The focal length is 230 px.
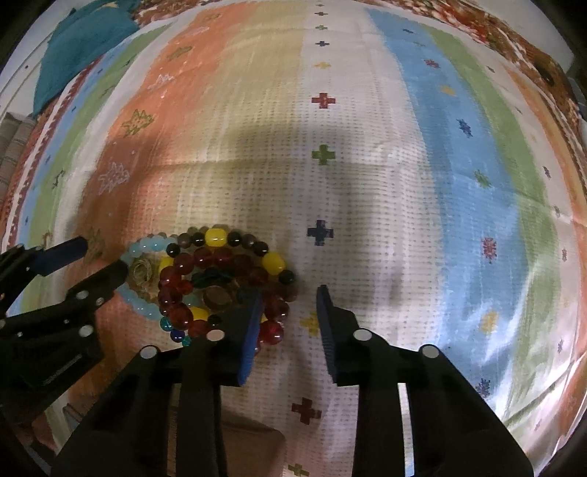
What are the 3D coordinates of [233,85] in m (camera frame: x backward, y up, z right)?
(-0.173, 0.147, -0.057)

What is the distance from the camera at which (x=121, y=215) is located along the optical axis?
146mm

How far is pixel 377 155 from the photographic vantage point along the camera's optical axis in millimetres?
146

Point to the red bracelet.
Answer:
[183, 290]

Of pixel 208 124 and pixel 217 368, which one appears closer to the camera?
pixel 217 368

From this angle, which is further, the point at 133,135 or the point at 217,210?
the point at 133,135

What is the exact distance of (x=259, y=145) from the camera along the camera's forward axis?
15.3 cm

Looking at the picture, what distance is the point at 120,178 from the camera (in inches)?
6.08

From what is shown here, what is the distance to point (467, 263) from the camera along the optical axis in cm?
12.5

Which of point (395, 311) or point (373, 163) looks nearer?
point (395, 311)

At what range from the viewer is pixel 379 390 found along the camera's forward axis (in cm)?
5.2

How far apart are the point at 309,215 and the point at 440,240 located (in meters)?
0.09

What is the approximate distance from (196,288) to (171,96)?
0.20 m

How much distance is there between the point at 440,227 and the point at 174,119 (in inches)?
9.36

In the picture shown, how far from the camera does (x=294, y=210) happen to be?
0.14 m

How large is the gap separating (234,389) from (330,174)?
0.500ft

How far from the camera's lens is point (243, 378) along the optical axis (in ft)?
0.21

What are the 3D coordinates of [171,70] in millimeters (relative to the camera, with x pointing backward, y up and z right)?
(-189, 208, -149)
